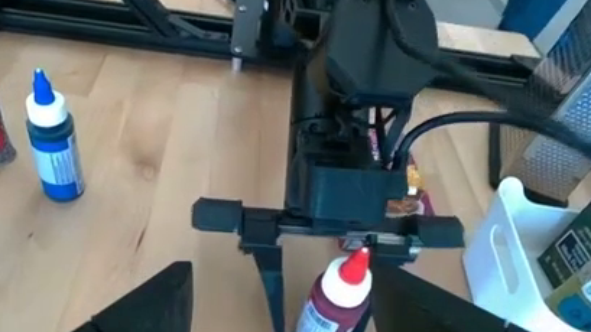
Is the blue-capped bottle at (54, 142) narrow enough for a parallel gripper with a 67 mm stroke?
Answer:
Yes.
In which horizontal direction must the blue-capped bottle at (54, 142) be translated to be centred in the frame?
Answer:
Right.
